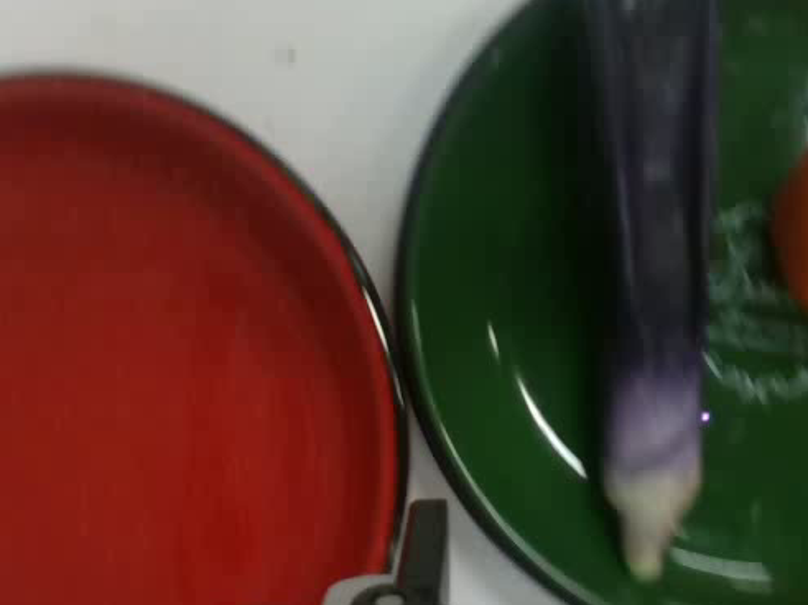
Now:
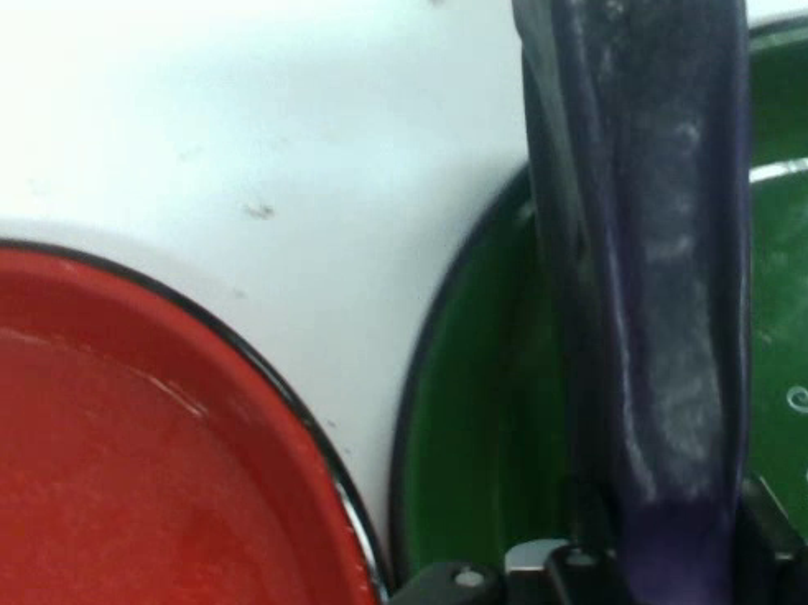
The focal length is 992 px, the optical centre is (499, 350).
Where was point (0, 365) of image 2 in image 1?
[78, 174]
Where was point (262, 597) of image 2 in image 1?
[294, 359]
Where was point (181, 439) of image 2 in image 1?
[227, 238]
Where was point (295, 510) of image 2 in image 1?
[321, 291]
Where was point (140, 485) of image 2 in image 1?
[195, 273]
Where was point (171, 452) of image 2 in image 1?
[220, 248]
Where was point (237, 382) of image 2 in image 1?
[278, 191]
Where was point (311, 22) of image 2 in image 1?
out of view
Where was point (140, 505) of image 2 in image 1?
[196, 288]
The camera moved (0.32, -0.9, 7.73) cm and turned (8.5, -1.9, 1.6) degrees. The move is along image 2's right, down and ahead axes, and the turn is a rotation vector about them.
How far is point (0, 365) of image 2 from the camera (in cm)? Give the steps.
Match in image 1: (78, 174)
Lens distortion: small
Corrected for the turn = (78, 174) rotated by (-8.5, 1.9, -1.6) degrees = (119, 335)
Disparity in x = 119 − 0 = 119 px
Pixels from centre = 119 − 499 = -380 px
Depth = (focal length × move right − pixels from centre × move ahead) ÷ disparity = (992 × 0.32 − (-380) × 7.73) ÷ 119 = (317.44 − (-2937.4)) ÷ 119 = 3254.84 ÷ 119 = 27.4 cm
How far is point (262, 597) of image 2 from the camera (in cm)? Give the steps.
Match in image 1: (294, 359)
Lens distortion: small
Corrected for the turn = (294, 359) rotated by (-8.5, 1.9, -1.6) degrees = (328, 512)
Disparity in y = 512 − 597 = -85 px
Pixels from centre = 512 − 350 = 162 px
Depth = (focal length × move down − pixels from centre × move ahead) ÷ disparity = (992 × (-0.9) − 162 × 7.73) ÷ (-85) = (-892.8 − 1252.26) ÷ (-85) = -2145.06 ÷ (-85) = 25.2 cm
